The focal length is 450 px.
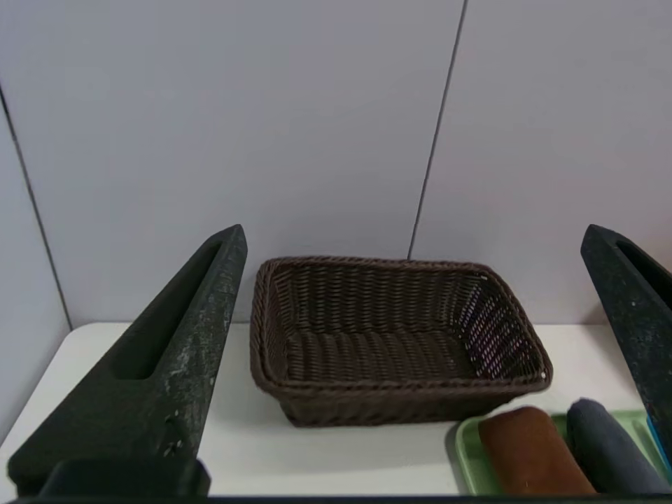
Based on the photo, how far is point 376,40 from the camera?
0.42 meters

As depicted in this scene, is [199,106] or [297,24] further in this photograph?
[199,106]

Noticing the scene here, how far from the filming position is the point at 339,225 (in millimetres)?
530

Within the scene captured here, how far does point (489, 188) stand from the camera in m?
0.52

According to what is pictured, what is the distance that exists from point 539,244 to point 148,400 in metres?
0.58

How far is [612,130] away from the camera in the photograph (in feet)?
1.60

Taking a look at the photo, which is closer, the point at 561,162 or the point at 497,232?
the point at 561,162

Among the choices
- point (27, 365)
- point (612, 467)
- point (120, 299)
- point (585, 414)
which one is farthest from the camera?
point (120, 299)

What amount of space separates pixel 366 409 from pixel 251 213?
0.796 feet

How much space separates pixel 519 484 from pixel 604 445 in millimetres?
109

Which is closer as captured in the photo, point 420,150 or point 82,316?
point 420,150

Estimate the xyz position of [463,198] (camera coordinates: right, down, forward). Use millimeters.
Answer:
(151, -63, 523)

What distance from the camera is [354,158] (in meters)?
0.49

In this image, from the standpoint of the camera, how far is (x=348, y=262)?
0.54 metres

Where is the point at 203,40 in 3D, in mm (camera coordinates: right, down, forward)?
(-118, -190, 414)

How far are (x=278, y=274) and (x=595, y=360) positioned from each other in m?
0.45

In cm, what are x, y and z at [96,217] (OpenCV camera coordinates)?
(-25.4, -3.7, 50.2)

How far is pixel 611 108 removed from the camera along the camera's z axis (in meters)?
0.47

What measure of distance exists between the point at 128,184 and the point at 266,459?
311 millimetres

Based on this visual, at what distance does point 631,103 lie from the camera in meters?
0.47

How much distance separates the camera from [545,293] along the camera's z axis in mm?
619

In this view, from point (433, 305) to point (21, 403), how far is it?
465 mm

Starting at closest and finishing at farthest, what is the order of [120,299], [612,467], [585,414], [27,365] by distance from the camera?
[612,467]
[585,414]
[27,365]
[120,299]
